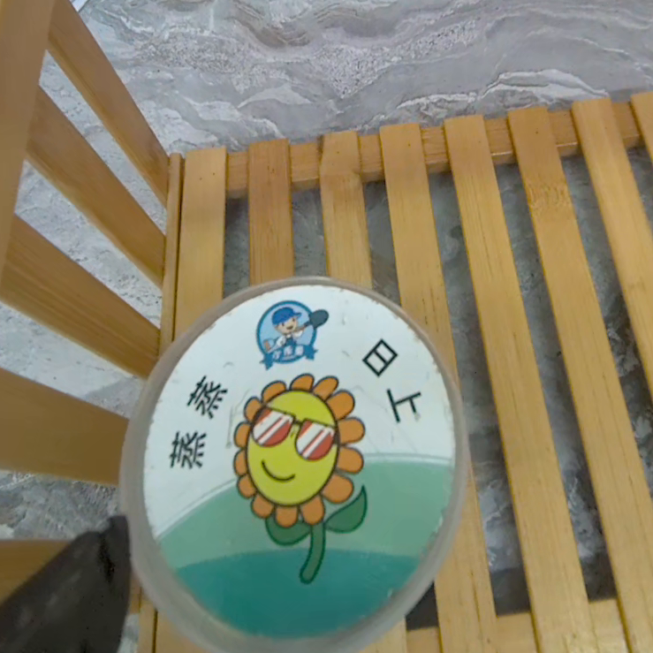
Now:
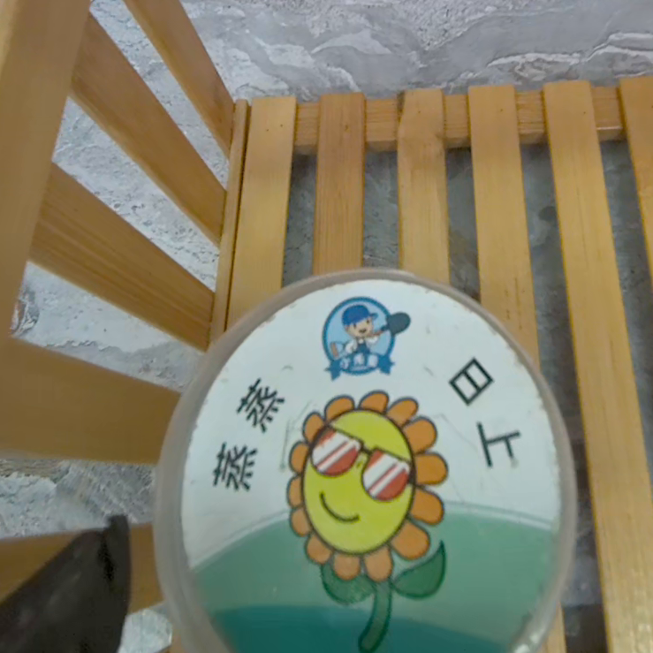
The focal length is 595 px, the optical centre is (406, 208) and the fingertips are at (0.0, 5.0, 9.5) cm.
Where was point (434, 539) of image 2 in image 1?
[356, 484]
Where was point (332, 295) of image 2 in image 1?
[263, 302]
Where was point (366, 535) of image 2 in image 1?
[301, 489]
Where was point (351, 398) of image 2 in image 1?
[283, 382]
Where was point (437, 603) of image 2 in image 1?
[362, 533]
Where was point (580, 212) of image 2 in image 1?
[482, 227]
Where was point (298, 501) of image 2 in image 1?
[243, 470]
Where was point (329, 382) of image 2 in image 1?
[264, 371]
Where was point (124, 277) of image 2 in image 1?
[81, 315]
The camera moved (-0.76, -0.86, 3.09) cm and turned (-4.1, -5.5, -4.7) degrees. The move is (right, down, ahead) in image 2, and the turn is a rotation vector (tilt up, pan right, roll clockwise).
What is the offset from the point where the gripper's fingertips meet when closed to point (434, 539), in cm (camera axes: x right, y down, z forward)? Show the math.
Same point in image 1: (356, 484)
Lens distortion: small
With the camera's turn undone = (356, 484) rotated by (4.1, 5.5, 4.7) degrees = (394, 430)
Parallax in y = 430 − 539 = -109 px
Pixels from centre = 430 − 208 = 222 px
Depth = (focal length × move down − pixels from centre × move ahead) ÷ parallax = (595 × (-0.86) − 222 × 3.09) ÷ (-109) = (-511.7 − 685.98) ÷ (-109) = -1197.68 ÷ (-109) = 11.0 cm
Right of the camera ≈ 0.5 cm
Down from the camera ≈ 5.7 cm
From the fingertips = (right, down, depth) − fingertips = (0.5, 5.7, 11.0) − (0.0, 5.0, 9.5) = (0.5, 0.7, 1.5) cm
Between the fingers? maybe
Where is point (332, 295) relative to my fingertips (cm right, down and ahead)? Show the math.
Same point in image 1: (263, 302)
Lens distortion: small
With the camera's turn undone = (263, 302) rotated by (4.1, 5.5, 4.7) degrees = (318, 248)
Parallax in y = 248 − 295 = -47 px
Pixels from centre = 248 − 208 = 40 px
Depth = (focal length × move down − pixels from centre × move ahead) ÷ parallax = (595 × (-0.86) − 40 × 3.09) ÷ (-47) = (-511.7 − 123.6) ÷ (-47) = -635.3 ÷ (-47) = 13.5 cm
Right of the camera ≈ -1.7 cm
Down from the camera ≈ 1.8 cm
From the fingertips = (right, down, depth) − fingertips = (-1.7, 1.8, 13.5) − (0.0, 5.0, 9.5) = (-1.7, -3.2, 4.0) cm
Between the fingers? no
